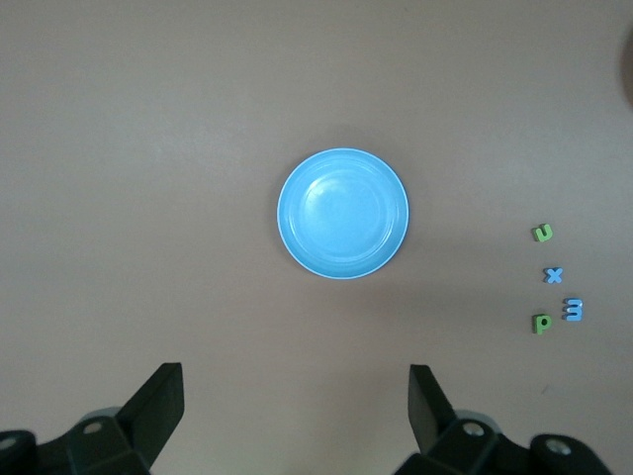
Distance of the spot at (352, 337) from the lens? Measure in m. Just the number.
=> 0.637
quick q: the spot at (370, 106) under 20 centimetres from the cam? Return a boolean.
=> False
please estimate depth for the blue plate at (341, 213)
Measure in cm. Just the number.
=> 60.5
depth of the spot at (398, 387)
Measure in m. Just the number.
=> 0.649
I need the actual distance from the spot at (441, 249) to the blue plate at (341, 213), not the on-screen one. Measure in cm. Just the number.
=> 17.2
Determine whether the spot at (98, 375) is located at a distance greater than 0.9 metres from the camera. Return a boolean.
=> False
